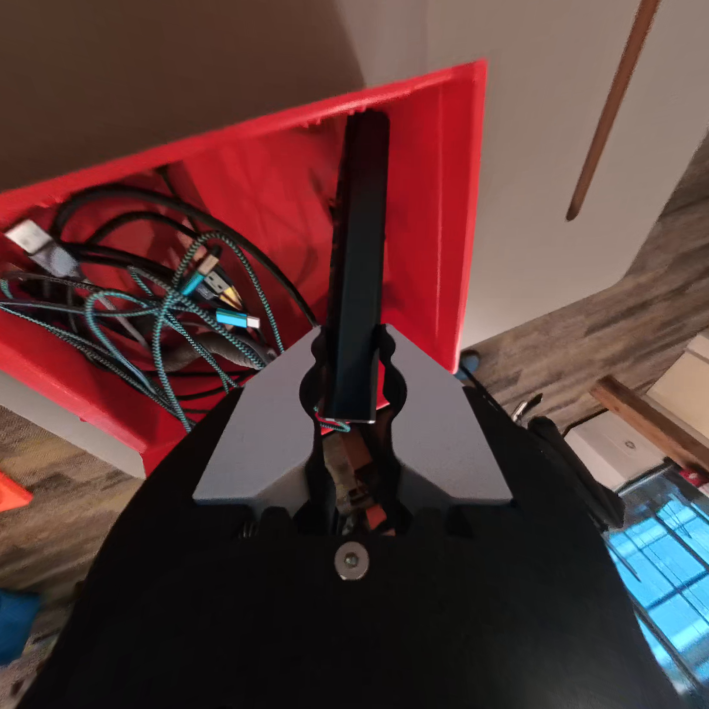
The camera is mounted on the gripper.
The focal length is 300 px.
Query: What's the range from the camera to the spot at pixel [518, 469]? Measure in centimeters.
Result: 6.9 cm
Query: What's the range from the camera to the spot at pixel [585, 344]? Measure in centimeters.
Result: 229.1 cm
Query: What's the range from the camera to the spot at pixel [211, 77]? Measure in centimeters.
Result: 17.1 cm
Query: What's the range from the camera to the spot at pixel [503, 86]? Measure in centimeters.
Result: 23.0 cm
